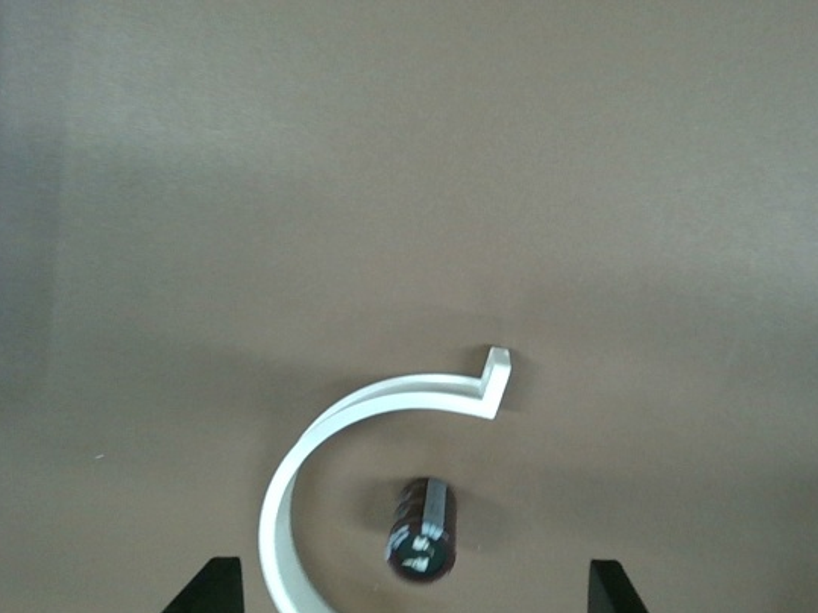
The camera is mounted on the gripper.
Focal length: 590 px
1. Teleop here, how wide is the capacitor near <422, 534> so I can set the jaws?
2.6 centimetres
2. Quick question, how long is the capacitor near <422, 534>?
4.9 centimetres
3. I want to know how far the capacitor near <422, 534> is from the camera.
24.4 centimetres
